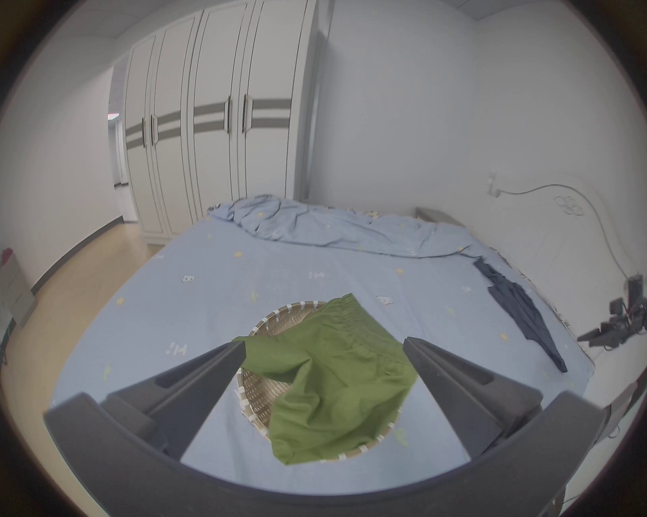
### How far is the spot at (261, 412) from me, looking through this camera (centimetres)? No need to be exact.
I'd say 19cm.

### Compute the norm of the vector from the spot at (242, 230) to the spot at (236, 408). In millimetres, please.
About 706mm apart.

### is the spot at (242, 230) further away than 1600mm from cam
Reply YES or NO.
NO.

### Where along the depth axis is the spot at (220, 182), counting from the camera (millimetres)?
I'd say 1073mm.

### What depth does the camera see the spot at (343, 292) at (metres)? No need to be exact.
Close to 0.51m.

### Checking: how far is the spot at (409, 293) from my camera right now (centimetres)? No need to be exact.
Maybe 53cm.

